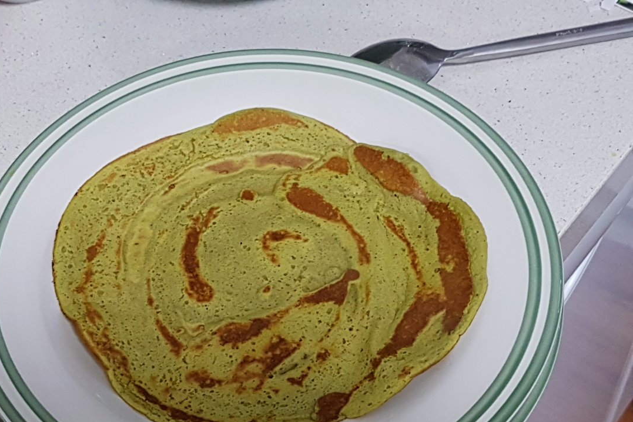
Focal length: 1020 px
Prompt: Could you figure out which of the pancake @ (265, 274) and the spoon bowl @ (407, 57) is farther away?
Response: The spoon bowl.

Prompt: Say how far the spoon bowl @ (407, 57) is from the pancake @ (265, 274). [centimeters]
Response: 17.6 centimeters.

